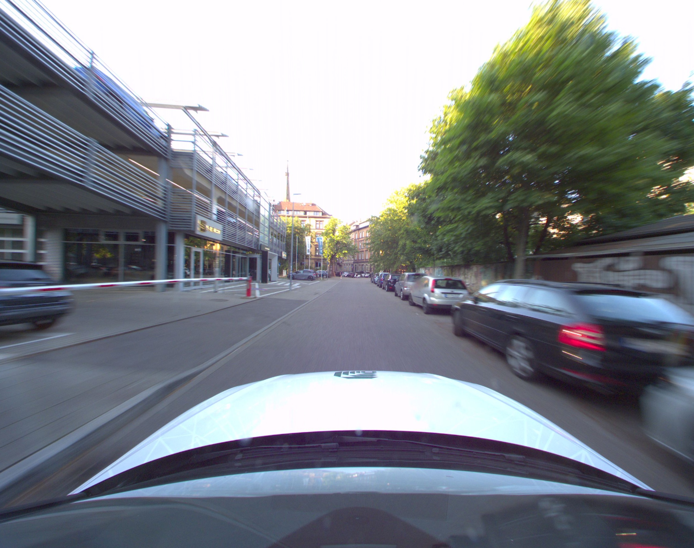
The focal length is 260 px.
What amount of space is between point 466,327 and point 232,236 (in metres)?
20.0

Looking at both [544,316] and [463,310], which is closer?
[544,316]

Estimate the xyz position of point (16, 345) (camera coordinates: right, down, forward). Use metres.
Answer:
(-5.74, 1.24, 4.44)

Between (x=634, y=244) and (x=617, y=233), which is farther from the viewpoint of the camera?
(x=617, y=233)

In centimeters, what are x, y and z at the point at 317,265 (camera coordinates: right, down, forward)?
(-983, -191, 7466)

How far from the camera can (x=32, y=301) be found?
487 cm

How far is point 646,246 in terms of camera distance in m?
6.29

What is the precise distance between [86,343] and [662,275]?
12.0 metres

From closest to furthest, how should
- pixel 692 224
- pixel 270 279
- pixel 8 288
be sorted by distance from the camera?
1. pixel 8 288
2. pixel 692 224
3. pixel 270 279

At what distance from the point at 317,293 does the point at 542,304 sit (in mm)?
15836

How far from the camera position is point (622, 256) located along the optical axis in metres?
6.74

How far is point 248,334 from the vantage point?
20.6ft

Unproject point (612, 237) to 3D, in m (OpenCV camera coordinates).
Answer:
(8.77, -1.16, 8.73)

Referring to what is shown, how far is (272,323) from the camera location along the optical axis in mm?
7580

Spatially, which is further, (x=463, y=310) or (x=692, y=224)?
(x=692, y=224)

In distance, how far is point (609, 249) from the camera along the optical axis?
7183 millimetres

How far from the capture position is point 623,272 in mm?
6711

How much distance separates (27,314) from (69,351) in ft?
5.30

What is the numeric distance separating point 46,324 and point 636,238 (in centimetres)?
1587

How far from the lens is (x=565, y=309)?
3.31 m

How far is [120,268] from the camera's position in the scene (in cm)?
1368

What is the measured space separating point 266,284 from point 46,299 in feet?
61.8

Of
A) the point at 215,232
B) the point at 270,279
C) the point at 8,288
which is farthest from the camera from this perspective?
the point at 270,279
